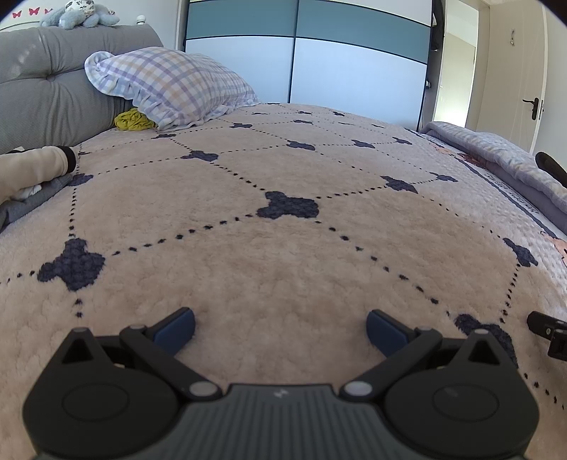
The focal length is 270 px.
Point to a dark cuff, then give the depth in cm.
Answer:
(71, 159), 27.1 cm

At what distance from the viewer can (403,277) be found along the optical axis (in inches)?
6.95

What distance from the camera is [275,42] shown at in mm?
1250

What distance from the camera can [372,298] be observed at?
6.17 inches

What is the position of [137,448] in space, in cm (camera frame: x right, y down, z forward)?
(-2.9, 4.1, 3.7)

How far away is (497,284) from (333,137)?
52.0cm

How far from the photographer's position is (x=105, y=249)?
0.18 metres

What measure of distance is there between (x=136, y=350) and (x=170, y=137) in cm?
54.6

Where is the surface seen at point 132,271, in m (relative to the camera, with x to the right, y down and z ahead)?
(-0.103, 0.015, 0.164)

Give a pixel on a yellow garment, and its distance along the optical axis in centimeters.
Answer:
[135,120], 58.0 centimeters

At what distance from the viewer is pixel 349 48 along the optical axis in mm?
1219

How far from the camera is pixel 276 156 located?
0.41 metres

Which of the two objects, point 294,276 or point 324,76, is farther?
point 324,76

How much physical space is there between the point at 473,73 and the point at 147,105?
300.3 centimetres

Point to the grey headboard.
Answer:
[46,85]

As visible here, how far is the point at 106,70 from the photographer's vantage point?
494mm

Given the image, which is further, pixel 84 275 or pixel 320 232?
pixel 320 232

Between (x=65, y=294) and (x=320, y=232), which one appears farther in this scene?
(x=320, y=232)

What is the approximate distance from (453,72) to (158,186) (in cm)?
300.0

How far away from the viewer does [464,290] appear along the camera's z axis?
0.559 feet

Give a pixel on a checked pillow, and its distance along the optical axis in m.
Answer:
[170, 85], 0.545 m

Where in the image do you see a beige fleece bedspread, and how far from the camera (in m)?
[284, 269], 0.175 m
